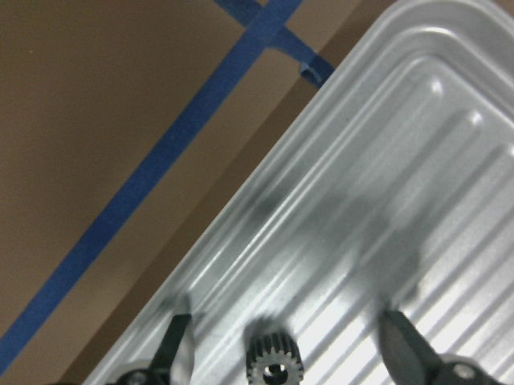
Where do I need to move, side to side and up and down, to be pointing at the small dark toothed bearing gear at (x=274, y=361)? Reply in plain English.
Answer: 0.6 cm to the left and 0.2 cm down, then it's aligned.
